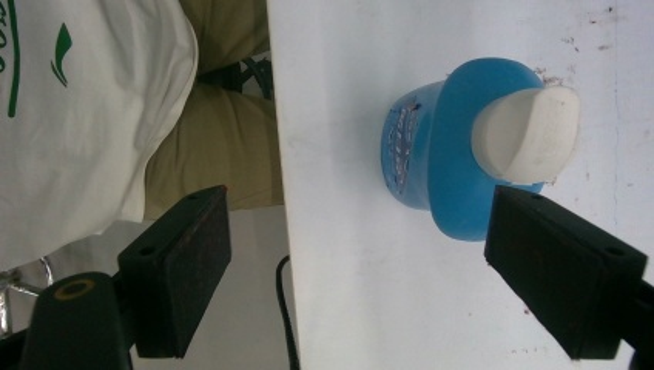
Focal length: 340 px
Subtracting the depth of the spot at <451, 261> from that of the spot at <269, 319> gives 71.1 centimeters.
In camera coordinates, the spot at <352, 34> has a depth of 29.8 centimeters.
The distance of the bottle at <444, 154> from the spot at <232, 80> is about 43.1 centimeters.
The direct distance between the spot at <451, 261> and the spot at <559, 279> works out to 25.7 centimeters.
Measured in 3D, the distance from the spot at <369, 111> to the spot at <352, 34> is 7.0 centimeters.
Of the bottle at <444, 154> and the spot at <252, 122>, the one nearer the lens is the bottle at <444, 154>.
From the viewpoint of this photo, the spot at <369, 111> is 30.4 centimeters away.
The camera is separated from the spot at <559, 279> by 7.3 centimeters.
